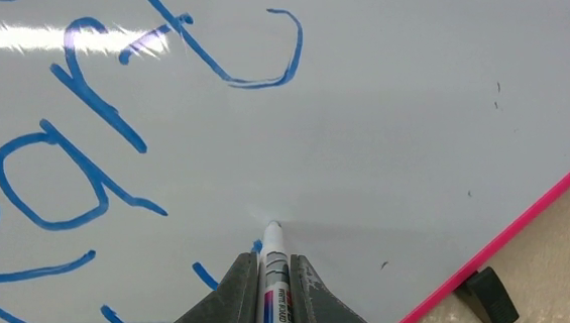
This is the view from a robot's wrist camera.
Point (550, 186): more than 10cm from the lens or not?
Yes

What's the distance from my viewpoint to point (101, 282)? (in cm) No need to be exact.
~17cm

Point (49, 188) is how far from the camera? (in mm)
~161mm

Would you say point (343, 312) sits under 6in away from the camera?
Yes

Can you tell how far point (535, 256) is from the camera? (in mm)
~221mm

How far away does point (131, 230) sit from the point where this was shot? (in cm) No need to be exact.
~17cm

